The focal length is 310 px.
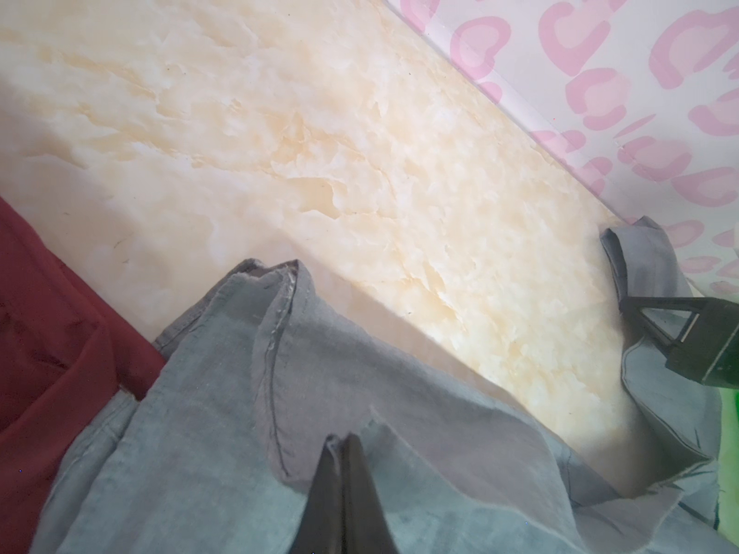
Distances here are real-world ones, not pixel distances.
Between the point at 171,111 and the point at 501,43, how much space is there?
339 millimetres

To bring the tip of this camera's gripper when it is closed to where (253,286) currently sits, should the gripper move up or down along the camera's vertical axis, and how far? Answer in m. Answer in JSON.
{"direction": "up", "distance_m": 0.046}

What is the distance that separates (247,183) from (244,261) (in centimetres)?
5.2

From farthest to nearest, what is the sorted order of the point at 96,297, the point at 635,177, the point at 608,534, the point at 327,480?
the point at 635,177
the point at 608,534
the point at 96,297
the point at 327,480

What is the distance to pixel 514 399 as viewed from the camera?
10.75 inches

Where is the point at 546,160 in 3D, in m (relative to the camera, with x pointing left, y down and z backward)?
(-0.205, -0.128, -0.385)

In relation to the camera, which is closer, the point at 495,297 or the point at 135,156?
the point at 135,156

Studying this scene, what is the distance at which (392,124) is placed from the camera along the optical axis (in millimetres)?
277

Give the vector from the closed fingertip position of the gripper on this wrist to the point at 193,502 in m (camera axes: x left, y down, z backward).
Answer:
(0.067, 0.041, -0.035)

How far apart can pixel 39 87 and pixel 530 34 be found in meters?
0.411

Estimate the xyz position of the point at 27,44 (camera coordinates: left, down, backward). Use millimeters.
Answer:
(191, -121, -154)

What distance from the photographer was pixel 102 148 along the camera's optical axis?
0.162 m

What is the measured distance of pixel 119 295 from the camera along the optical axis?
151mm

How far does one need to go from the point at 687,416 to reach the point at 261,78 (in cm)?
51.8

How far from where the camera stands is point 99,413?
12.2cm

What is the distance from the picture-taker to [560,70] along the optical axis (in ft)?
1.158

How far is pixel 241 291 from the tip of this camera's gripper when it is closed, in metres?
0.104

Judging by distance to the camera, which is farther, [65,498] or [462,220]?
[462,220]

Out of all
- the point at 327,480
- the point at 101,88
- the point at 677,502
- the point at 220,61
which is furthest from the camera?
the point at 677,502

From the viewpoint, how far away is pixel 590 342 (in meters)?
0.345

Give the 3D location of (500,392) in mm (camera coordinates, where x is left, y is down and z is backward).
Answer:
(-106, 89, -267)

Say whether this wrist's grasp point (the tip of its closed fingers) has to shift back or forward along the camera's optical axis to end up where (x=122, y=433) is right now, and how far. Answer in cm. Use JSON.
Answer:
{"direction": "forward", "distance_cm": 3.1}

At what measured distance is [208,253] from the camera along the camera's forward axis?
177 mm

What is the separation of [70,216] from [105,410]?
9.7 cm

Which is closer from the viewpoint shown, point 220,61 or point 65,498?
point 65,498

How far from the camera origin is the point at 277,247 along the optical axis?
7.87 inches

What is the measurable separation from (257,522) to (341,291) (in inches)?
5.03
